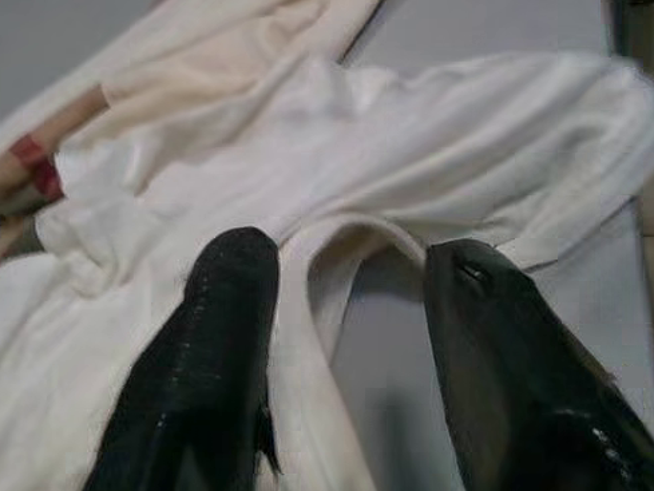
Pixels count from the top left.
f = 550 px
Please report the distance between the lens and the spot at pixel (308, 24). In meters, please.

0.299 meters or so.

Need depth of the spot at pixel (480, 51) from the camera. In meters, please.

That's 0.245 meters.

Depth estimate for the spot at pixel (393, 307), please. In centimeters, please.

That's 19.8 centimeters.

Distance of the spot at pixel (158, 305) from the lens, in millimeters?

The camera is 229 millimeters from the spot at pixel (158, 305).

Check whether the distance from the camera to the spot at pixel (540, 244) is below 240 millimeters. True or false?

true

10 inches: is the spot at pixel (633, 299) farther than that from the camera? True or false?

false

